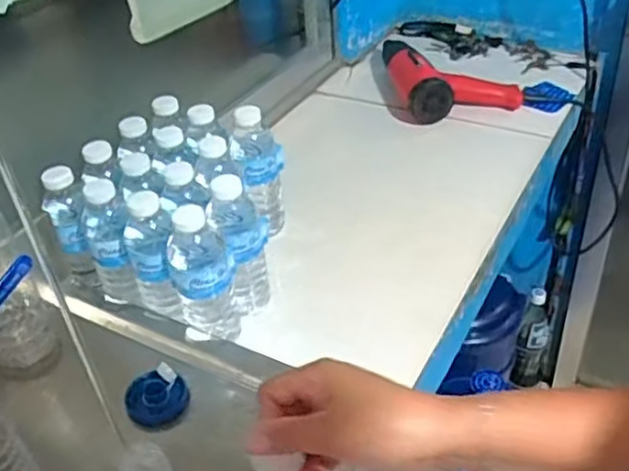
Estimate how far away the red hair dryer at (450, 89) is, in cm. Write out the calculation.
Edge pixels: (381, 51), (522, 105)
Real size ≈ 24.7 cm
Apparent size = √((522 - 381)² + (105 - 51)²) = 151 px
Focal length ≈ 670 px
Depth = focal length · real size / apparent size = 670 · 24.7 / 151 = 109.6 cm
